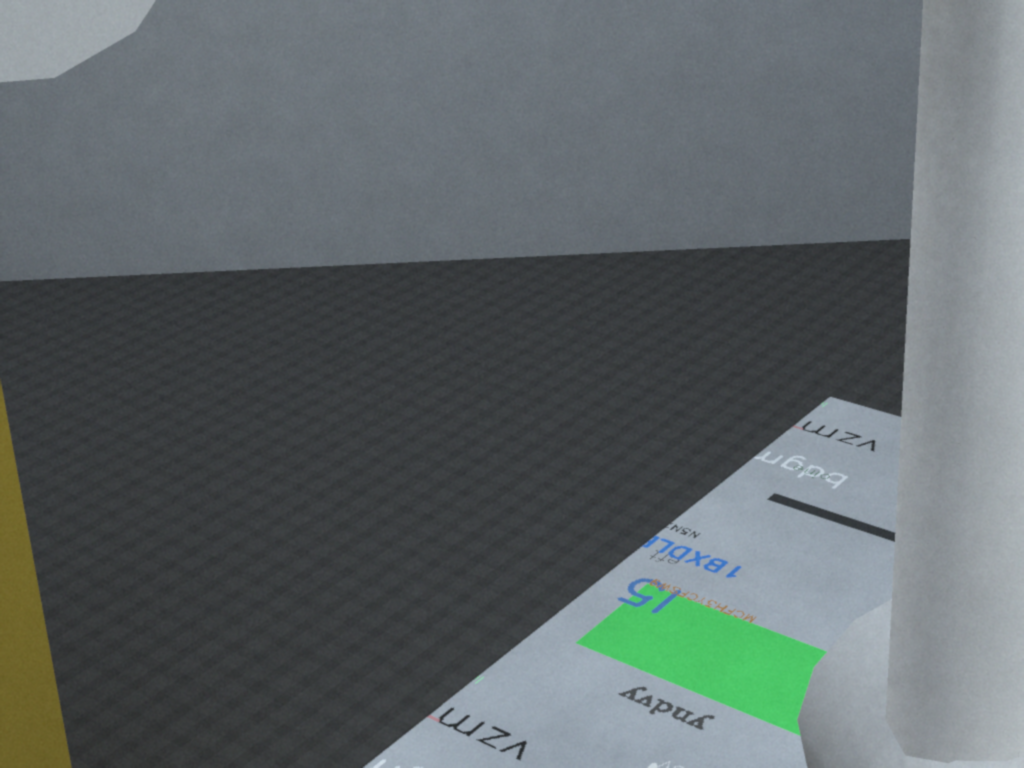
Q: How much farther from the camera is point [408, 47] than point [834, 695]? (Unit: cm)
A: 258.1
Q: Which has the lower depth value, point [1014, 465] or point [905, 236]?
A: point [1014, 465]
Q: What's the z-distance of point [675, 687] from the camera? (Unit: cm)
A: 78.7
Q: What's the z-distance of point [946, 592] from the camera? (Unit: cm)
A: 41.7
Q: Length of the straight line joining point [408, 47] and point [946, 592]? (Unit: cm)
A: 273.9
Q: Tell me the distance from the viewpoint to point [967, 20]. (Unit: cm)
A: 35.7
Q: Calculate the distance from point [675, 687] to point [905, 236]. (Unit: cm)
A: 260.8
